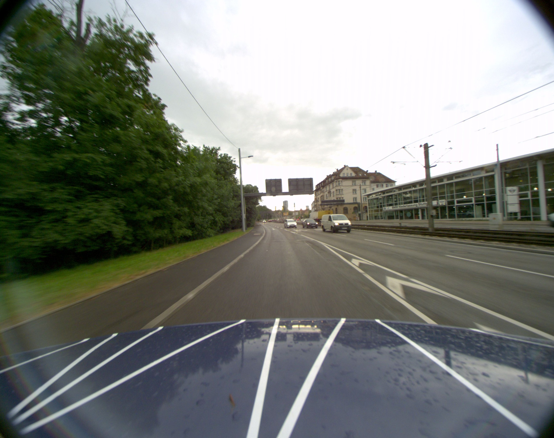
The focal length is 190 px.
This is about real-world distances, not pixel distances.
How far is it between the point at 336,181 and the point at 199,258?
242 feet

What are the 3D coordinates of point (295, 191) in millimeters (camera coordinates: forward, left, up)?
(31094, -2784, 4704)

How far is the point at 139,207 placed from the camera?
476 inches

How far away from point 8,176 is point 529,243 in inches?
857

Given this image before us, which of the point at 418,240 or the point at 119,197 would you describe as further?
the point at 418,240

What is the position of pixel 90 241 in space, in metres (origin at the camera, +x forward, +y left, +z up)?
(8.57, 8.25, -0.89)

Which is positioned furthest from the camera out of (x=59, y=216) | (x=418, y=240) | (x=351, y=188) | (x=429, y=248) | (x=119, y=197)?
(x=351, y=188)

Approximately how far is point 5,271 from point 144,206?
541 centimetres

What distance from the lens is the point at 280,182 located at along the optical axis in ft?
104

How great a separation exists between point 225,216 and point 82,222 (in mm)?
17209

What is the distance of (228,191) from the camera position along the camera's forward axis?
24.1 metres

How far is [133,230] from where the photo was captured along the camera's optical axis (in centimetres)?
1142

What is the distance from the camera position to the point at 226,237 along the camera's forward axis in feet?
56.4

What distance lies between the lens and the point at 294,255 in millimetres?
8790

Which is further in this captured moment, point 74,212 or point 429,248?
point 429,248

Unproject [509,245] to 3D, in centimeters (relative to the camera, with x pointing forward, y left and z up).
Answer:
(898, -1066, -114)

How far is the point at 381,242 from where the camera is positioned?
11811 millimetres

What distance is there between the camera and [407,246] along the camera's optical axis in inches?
391

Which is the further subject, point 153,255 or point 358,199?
point 358,199

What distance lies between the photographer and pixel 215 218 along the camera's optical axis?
21157 mm

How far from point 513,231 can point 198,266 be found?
20.8 meters

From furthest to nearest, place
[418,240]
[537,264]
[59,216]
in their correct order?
[418,240] > [59,216] > [537,264]

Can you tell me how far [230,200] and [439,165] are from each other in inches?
856
